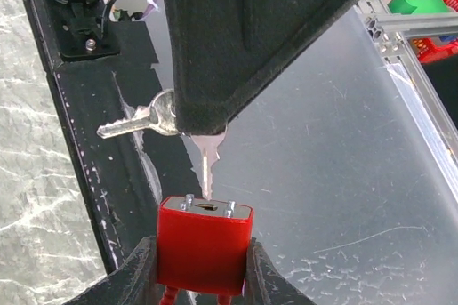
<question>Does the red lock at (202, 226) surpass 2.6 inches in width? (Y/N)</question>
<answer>N</answer>
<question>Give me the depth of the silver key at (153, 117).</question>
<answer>approximately 5 inches</answer>
